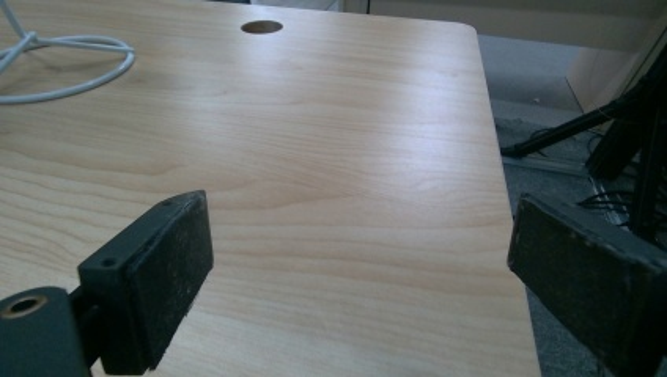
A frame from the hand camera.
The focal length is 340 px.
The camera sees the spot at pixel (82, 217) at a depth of 185 millimeters.
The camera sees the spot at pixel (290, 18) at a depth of 429 millimeters.
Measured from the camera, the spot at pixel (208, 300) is 151 millimeters away.
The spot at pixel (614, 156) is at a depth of 1121 millimeters.
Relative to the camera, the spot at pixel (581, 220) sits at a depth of 74 millimeters.
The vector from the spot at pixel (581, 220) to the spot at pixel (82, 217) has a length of 220 millimeters.
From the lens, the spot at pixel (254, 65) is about 328 millimeters away.
